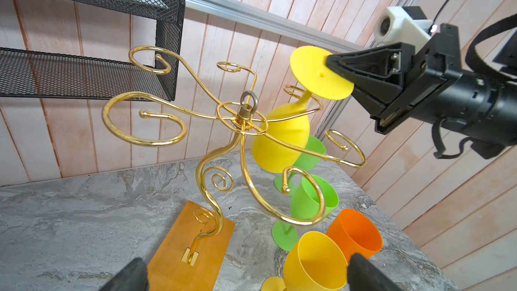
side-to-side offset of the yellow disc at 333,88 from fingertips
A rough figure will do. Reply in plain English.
The lateral offset of the yellow disc at 333,88 from the gripper fingertips is 9 centimeters to the right.
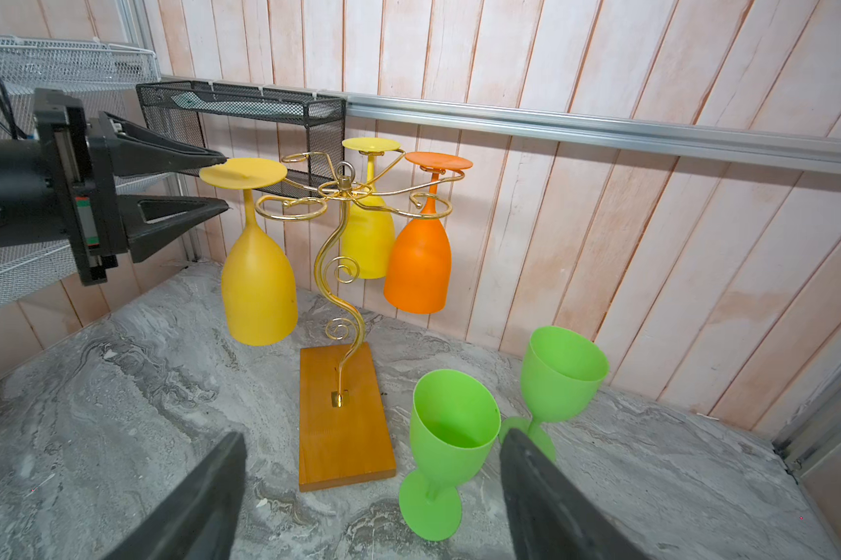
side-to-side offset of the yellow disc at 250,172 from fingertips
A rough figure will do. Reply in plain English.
The lateral offset of the yellow disc at 250,172 from the gripper fingertips is 11 centimeters to the left.
